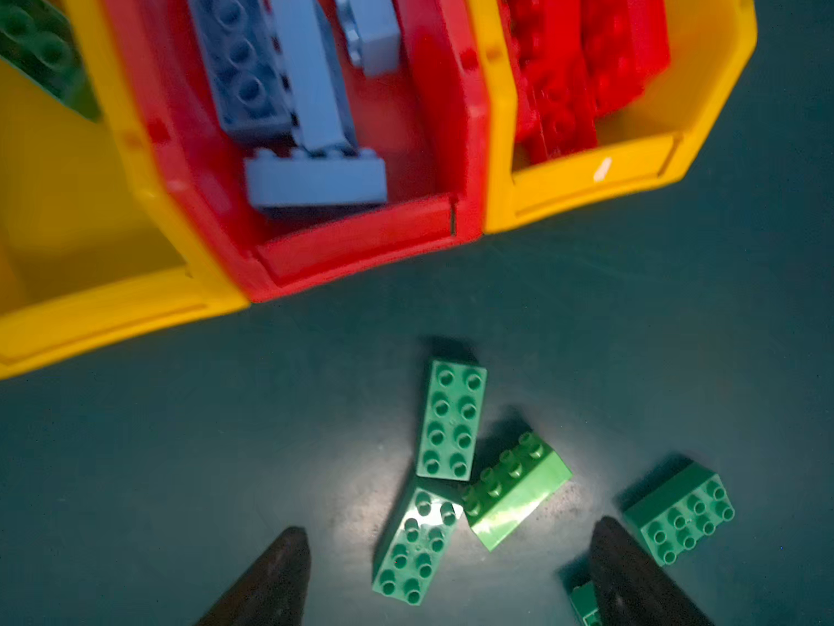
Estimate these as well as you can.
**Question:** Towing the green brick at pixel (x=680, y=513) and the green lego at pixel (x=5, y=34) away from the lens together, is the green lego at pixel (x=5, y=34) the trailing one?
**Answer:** yes

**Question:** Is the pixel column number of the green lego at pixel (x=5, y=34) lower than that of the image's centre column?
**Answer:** yes

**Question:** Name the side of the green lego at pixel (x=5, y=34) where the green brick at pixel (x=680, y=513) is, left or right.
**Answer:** right

